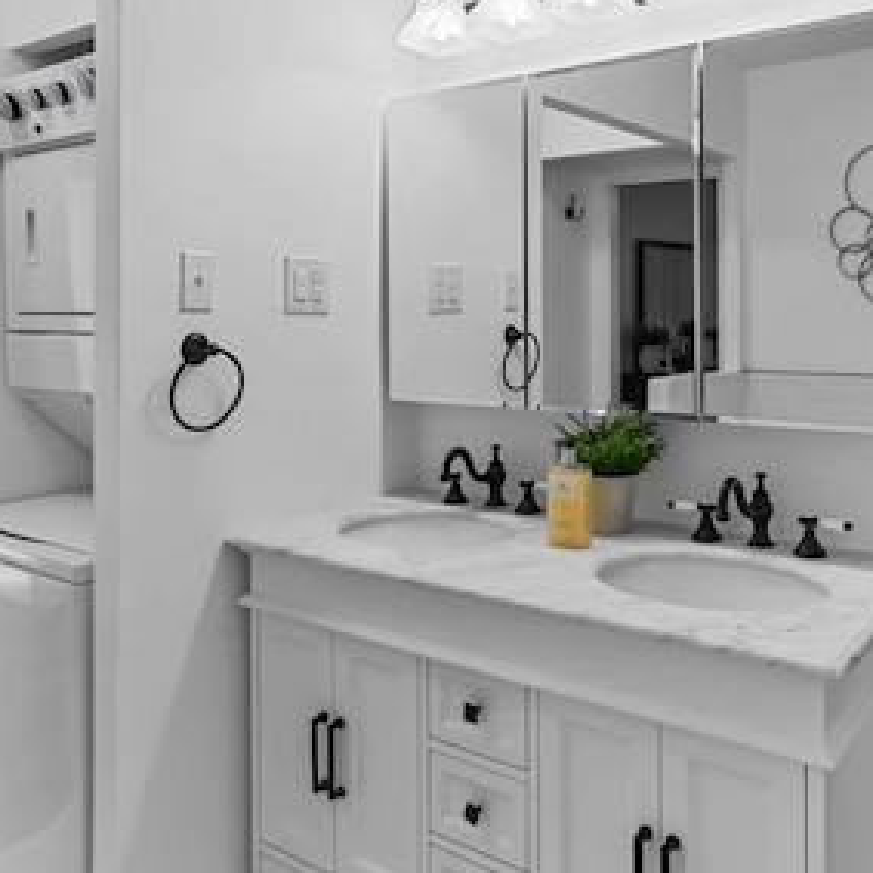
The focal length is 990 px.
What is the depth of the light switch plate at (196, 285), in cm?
185.6
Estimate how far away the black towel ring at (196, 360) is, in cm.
183.9
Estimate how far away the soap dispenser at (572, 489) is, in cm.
186.5
